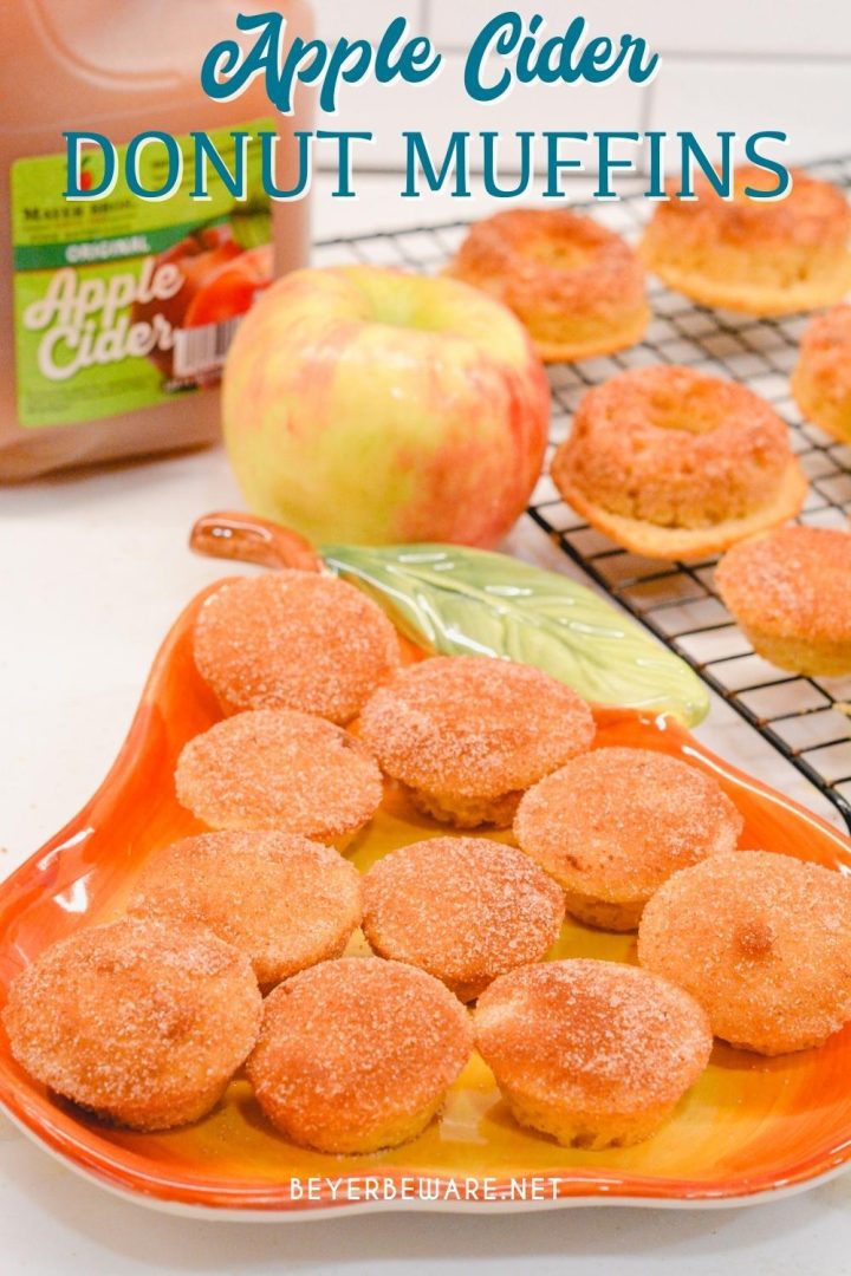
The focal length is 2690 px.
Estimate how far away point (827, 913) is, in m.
0.532
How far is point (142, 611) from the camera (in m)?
0.673
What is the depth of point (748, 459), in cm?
67.8
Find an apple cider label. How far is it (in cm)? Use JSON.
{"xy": [134, 275], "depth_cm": 68.3}
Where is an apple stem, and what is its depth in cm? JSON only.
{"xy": [252, 541], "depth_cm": 65.9}
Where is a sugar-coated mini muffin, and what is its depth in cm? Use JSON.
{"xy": [677, 463], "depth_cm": 67.5}
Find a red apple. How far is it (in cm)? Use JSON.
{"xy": [385, 410], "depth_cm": 65.3}
